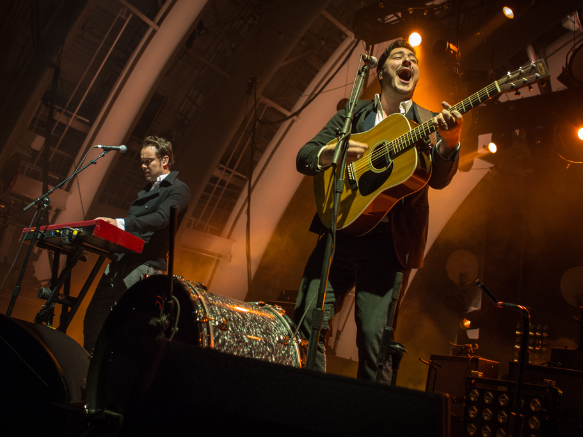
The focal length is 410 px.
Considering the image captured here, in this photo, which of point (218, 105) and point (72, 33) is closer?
point (72, 33)

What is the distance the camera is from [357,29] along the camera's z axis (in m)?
6.27

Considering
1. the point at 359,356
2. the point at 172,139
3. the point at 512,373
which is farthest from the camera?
the point at 172,139

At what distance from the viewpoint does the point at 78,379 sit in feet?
6.15

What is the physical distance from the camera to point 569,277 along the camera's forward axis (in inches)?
335

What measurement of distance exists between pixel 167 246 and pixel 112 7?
423 centimetres

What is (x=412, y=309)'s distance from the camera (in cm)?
1043

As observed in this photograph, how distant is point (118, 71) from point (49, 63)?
996 millimetres

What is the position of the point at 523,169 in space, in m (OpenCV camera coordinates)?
(5.28, -1.12, 9.57)

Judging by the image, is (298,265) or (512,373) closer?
(512,373)

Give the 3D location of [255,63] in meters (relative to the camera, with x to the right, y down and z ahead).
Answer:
(-0.59, -2.54, 6.75)

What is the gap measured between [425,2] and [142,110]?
4.31m

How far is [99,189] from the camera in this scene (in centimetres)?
625

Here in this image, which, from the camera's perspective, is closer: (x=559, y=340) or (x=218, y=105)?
(x=218, y=105)

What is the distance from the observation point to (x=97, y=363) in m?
1.93

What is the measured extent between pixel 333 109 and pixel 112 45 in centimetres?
376

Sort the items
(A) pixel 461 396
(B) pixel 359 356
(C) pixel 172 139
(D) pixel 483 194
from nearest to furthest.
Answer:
(B) pixel 359 356 < (A) pixel 461 396 < (C) pixel 172 139 < (D) pixel 483 194

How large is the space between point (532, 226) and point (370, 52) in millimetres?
5851

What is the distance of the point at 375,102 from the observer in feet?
8.33

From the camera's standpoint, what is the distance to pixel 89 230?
110 inches

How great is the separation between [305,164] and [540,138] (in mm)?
6709

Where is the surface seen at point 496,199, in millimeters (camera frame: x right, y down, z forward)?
(4917, -460, 10036)

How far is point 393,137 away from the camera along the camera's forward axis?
2248 mm
